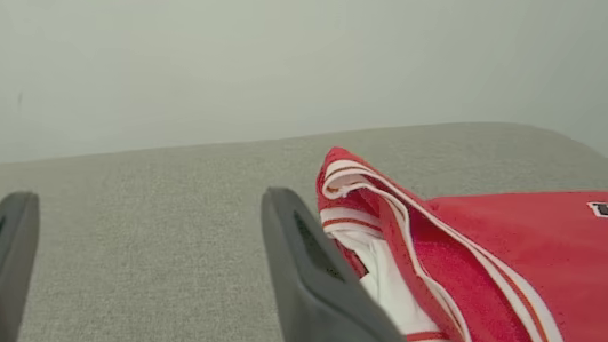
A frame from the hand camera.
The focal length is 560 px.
Say the depth of the spot at pixel (213,104). roughly 62.9 cm
Say the depth of the spot at pixel (161,117). roughly 62.3 cm
Say the depth of the spot at pixel (284,34). roughly 61.3 cm
Say the depth of the spot at pixel (298,327). roughly 8.9 cm
Say the depth of the spot at pixel (146,223). roughly 33.9 cm
